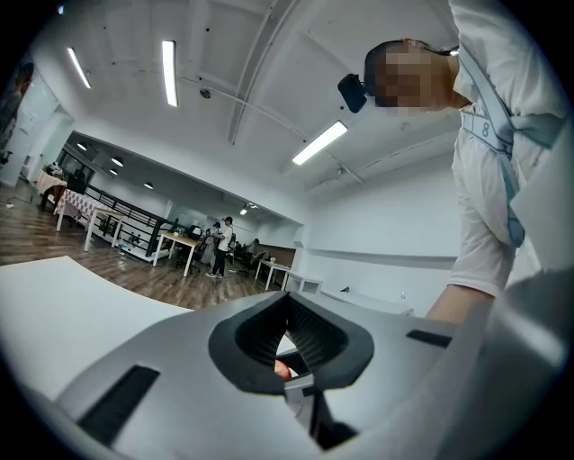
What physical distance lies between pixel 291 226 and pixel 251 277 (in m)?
2.325

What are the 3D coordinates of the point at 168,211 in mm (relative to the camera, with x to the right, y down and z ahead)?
(-5767, -860, 5356)

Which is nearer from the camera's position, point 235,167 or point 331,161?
point 331,161

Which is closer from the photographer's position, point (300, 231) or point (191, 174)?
point (191, 174)

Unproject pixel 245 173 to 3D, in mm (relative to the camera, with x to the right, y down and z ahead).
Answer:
(-1088, -1477, 3294)

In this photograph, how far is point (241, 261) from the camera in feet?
17.981

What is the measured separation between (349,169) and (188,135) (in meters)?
3.922

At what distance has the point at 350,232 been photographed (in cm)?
278.1

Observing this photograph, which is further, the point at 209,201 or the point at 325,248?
the point at 209,201

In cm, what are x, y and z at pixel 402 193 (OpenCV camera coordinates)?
(206.4, -65.2, 195.4)

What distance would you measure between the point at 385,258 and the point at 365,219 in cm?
87.7

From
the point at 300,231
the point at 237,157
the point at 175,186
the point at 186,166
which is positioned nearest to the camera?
the point at 186,166

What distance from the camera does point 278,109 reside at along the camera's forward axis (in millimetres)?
2012

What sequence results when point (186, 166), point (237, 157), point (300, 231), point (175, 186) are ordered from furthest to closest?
point (175, 186), point (300, 231), point (237, 157), point (186, 166)

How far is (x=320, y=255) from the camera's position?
11.432 ft

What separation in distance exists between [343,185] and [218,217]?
5.255 m

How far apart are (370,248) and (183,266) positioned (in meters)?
4.319

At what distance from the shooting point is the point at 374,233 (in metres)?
2.290

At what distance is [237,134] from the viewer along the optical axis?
2768mm

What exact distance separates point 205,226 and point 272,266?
14.007ft

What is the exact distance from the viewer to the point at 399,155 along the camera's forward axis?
1827 mm

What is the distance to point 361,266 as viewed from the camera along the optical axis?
7.950ft

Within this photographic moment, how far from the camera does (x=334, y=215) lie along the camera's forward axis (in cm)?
333.2
